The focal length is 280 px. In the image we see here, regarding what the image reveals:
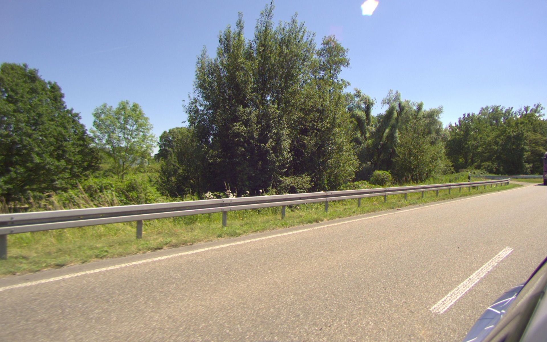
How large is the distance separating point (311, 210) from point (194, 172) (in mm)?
6920

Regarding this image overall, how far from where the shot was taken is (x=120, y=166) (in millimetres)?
33073

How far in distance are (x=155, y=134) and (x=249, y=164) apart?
2360 cm

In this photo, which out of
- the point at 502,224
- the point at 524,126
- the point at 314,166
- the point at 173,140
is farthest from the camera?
the point at 524,126

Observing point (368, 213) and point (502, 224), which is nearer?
point (502, 224)

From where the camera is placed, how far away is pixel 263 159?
12.1 m

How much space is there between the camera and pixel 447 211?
32.7 feet

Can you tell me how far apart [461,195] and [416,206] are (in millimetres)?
6695

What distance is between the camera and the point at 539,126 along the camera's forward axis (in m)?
66.1

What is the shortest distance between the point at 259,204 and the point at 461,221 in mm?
5855

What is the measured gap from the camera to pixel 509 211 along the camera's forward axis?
10.2 meters

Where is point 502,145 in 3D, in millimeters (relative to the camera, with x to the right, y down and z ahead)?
(52756, -4871, 64210)

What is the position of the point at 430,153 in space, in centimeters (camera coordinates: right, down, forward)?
(1556, -129, 2741)

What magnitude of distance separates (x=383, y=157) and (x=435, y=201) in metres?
43.6

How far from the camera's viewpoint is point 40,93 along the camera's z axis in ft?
86.5

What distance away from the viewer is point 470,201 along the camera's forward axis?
13293 millimetres

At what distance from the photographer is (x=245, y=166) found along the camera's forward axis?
11.5 metres

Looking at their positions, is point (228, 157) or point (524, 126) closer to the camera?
point (228, 157)

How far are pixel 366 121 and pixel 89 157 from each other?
42888 mm

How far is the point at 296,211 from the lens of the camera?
31.1ft

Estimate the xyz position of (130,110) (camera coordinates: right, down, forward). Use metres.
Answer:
(-15.40, -6.10, 31.29)

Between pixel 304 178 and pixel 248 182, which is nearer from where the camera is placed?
pixel 248 182

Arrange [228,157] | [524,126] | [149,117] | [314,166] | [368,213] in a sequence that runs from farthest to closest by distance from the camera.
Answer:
[524,126], [149,117], [314,166], [228,157], [368,213]
